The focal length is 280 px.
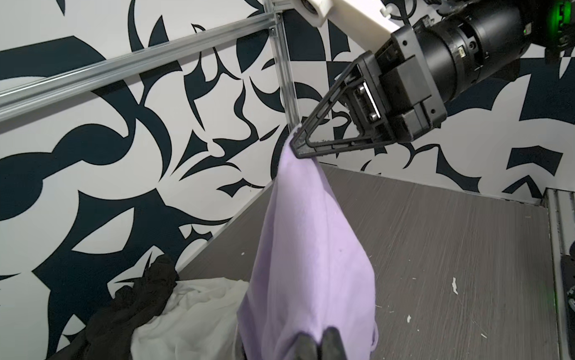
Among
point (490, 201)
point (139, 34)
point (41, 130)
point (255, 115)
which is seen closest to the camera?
point (41, 130)

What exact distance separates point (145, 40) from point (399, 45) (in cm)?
56.1

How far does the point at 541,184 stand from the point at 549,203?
0.185 ft

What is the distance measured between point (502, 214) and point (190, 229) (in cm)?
74.8

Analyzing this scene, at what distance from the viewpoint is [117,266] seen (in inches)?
23.95

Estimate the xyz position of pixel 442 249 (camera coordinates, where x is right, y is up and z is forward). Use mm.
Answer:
(328, -137, 550)

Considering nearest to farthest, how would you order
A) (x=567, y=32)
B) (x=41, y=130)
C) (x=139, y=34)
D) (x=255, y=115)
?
(x=567, y=32) < (x=41, y=130) < (x=139, y=34) < (x=255, y=115)

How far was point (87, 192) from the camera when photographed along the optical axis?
0.551 meters

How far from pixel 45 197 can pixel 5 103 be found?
0.147 meters

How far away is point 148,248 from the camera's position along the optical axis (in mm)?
656

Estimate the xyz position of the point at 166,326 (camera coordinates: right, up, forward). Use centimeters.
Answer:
(-19.4, -22.5, 47.6)

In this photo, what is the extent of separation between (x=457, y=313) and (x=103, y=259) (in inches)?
26.34

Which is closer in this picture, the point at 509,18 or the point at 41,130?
the point at 509,18

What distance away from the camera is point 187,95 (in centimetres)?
67.0

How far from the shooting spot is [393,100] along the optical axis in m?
0.199

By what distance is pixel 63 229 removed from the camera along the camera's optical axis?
53.2cm

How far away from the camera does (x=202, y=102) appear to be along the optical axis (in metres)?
0.704

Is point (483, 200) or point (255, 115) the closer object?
point (483, 200)

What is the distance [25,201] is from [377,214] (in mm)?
668

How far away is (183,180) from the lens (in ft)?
2.290

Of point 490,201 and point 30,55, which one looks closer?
point 30,55

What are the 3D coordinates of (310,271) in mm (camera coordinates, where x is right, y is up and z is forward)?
(10, -35, 113)

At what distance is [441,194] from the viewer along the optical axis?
0.684m
